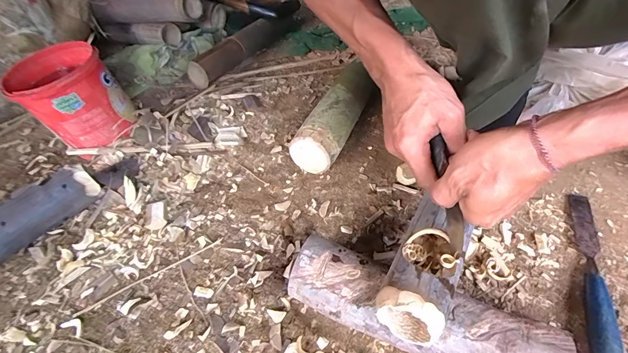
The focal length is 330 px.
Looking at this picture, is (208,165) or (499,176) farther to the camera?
(208,165)

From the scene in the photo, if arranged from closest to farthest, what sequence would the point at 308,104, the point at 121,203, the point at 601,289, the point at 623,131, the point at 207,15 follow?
the point at 623,131 → the point at 601,289 → the point at 121,203 → the point at 308,104 → the point at 207,15

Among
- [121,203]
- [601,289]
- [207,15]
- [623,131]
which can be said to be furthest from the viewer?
[207,15]

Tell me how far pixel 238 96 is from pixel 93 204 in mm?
321

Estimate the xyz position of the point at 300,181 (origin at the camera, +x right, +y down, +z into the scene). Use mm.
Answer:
(-20, 7, 526)

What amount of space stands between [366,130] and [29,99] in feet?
1.677

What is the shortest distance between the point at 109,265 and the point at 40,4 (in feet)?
2.041

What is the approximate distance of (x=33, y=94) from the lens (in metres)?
0.494

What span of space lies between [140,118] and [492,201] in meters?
0.602

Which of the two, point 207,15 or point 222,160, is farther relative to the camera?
point 207,15

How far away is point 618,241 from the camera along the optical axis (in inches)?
15.29

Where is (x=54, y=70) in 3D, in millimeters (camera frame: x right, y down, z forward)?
(-450, -185, 603)

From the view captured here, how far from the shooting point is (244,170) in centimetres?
56.0

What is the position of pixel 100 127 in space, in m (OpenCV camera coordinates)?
(-0.357, -0.083, 0.579)

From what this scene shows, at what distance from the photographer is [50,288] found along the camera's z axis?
454 mm

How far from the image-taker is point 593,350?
308 millimetres

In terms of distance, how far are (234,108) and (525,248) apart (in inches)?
21.58

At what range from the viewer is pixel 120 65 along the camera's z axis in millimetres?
796

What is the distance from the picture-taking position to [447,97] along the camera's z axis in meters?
0.288

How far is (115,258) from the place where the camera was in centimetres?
46.6

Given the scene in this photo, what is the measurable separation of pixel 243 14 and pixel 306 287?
2.848 feet

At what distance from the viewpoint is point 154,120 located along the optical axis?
0.625 m

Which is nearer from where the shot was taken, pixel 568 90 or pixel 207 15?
pixel 568 90
